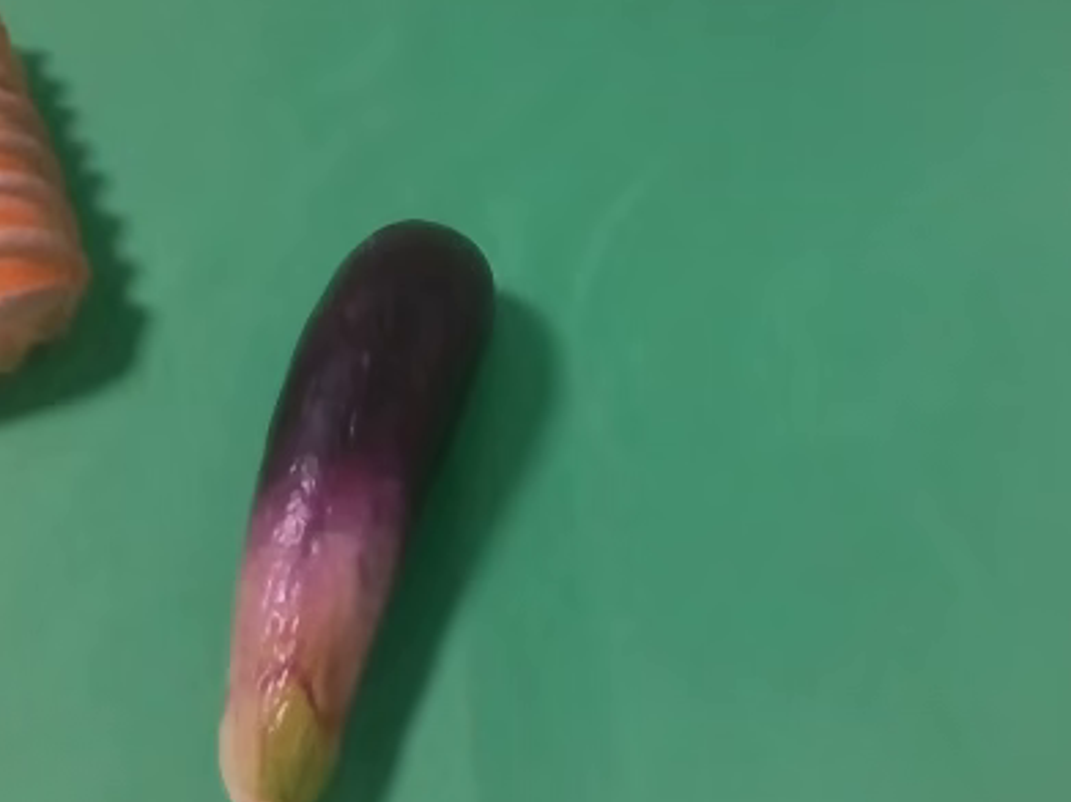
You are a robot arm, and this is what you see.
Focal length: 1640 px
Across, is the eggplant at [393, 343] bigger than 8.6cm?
no
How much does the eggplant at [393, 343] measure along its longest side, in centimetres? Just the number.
15.3
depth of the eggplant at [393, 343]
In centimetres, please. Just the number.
40.3
